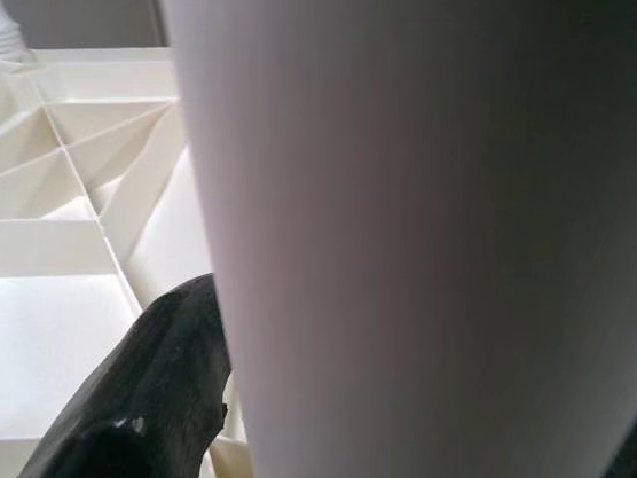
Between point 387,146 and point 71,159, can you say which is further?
point 71,159

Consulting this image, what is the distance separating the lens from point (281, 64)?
0.047 meters

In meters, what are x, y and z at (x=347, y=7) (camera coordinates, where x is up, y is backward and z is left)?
(0.021, -0.042, -0.003)

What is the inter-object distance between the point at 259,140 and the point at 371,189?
1.3 centimetres

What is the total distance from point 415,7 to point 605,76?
1.8 cm

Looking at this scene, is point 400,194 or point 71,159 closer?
point 400,194

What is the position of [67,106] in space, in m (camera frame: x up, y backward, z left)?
(0.105, -0.371, 0.199)

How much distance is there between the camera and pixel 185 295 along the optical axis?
0.074 metres

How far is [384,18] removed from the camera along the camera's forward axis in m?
0.041

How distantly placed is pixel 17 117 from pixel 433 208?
42.8 cm

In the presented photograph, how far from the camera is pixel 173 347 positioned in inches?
2.59

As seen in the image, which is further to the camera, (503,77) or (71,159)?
(71,159)

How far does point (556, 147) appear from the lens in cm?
4.3

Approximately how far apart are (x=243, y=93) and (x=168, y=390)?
0.131ft

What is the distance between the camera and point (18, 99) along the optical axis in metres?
0.398

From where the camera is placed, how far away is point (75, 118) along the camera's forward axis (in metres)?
0.361

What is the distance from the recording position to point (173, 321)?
0.069 meters

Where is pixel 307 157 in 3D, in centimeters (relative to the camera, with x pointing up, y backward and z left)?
(0.9, -4.9, 0.1)

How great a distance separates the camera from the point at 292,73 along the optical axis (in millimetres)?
47
